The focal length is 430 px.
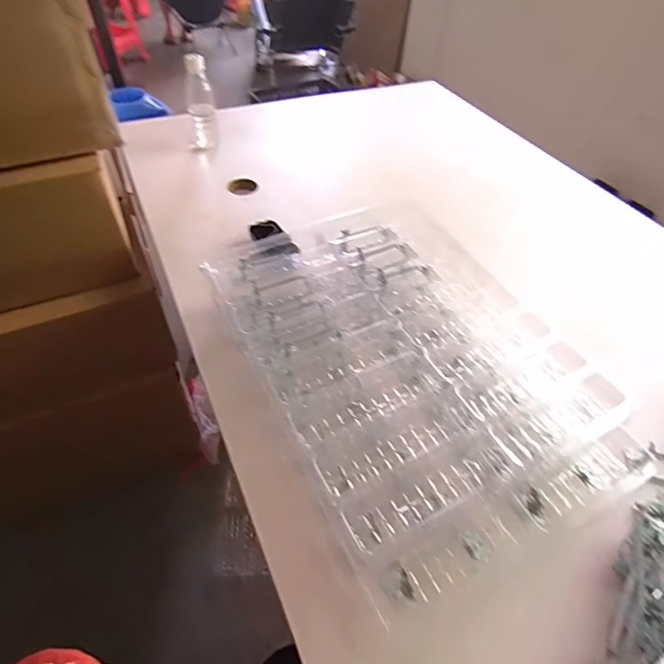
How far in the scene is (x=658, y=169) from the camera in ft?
4.522

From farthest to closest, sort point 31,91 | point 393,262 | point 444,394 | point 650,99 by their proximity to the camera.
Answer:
point 650,99 → point 31,91 → point 393,262 → point 444,394

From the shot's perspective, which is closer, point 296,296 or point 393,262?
point 296,296

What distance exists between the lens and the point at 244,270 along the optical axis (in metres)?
0.574

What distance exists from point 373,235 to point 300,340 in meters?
0.216

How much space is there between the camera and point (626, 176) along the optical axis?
1.505 meters

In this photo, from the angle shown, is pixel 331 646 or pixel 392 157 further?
pixel 392 157

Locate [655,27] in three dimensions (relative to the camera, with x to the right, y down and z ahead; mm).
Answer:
(1050, -987, 1398)

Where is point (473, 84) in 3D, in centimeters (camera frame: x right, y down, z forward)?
(75.6, -131.8, 229.4)

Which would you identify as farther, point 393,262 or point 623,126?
point 623,126

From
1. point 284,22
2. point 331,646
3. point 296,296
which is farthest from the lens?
point 284,22

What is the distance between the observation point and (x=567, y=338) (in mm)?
744

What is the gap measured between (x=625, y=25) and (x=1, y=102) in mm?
1928

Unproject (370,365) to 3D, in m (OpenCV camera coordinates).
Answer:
(0.045, 0.039, 0.503)

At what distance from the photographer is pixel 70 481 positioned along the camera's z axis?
1214 millimetres

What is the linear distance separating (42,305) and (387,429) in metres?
0.658

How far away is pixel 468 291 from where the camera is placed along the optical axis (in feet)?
1.905

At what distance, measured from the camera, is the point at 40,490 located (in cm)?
118.2

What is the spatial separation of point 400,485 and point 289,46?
255.5 centimetres

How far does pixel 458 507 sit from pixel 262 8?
2682 mm

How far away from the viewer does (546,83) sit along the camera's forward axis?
194.8 centimetres

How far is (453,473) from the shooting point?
0.421m

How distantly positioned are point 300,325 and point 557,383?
0.307m
